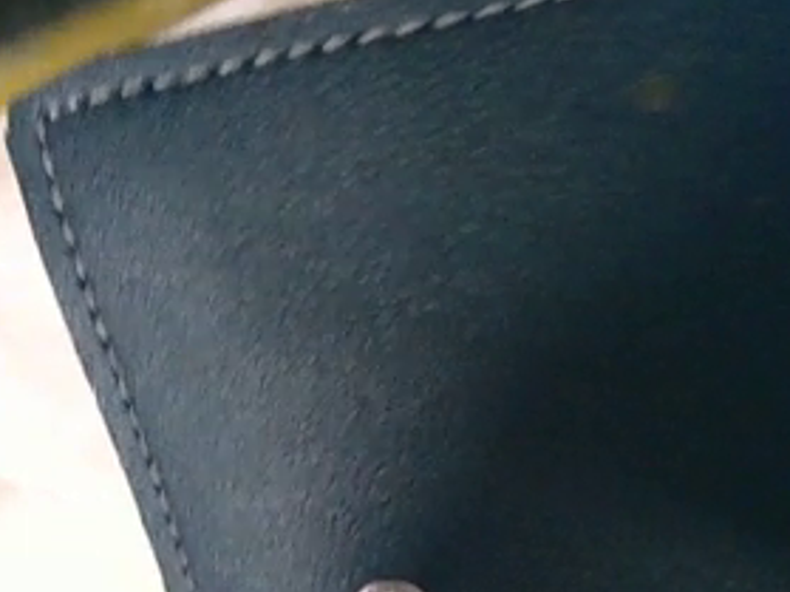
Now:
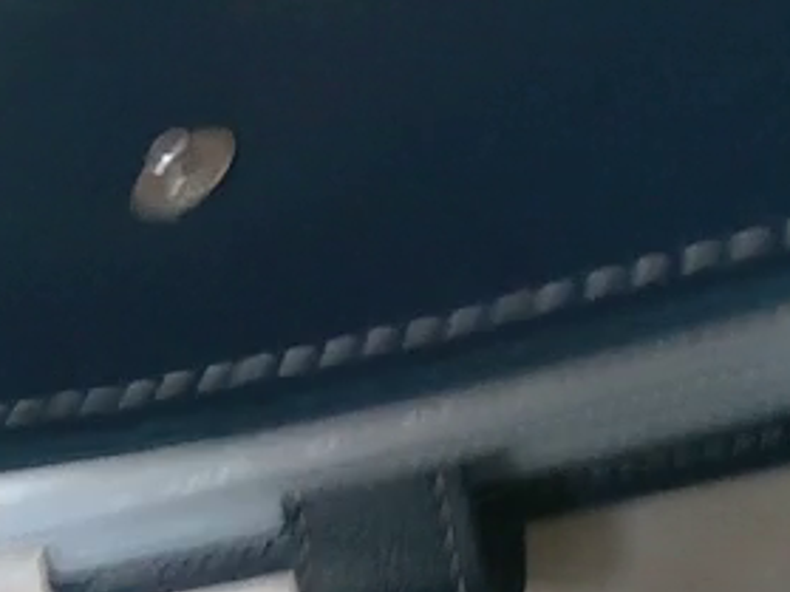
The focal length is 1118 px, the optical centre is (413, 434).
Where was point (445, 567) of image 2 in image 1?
out of view
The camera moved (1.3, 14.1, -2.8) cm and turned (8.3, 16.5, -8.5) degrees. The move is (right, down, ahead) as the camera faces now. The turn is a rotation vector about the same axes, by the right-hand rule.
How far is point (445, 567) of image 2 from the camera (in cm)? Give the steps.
Match in image 1: out of view, so can't triangulate
Depth ~ 11.0 cm
